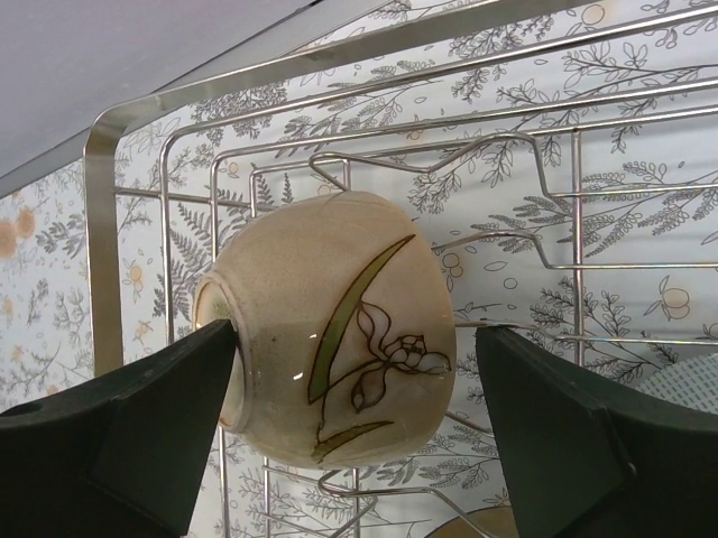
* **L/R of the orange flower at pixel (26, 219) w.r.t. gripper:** left
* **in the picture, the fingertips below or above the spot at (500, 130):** below
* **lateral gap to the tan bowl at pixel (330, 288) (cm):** left by 0.8
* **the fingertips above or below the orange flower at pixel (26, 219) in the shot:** below
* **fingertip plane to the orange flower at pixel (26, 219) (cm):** 22.0
